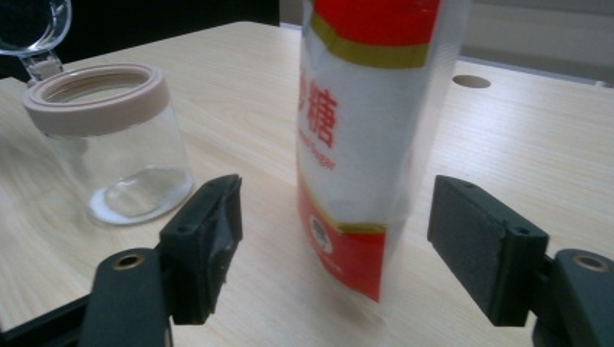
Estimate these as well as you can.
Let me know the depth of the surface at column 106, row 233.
21.9 cm

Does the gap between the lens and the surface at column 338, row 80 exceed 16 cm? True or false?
false

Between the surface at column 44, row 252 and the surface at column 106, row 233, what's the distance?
3.8 cm

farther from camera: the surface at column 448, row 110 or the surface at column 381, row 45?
the surface at column 448, row 110

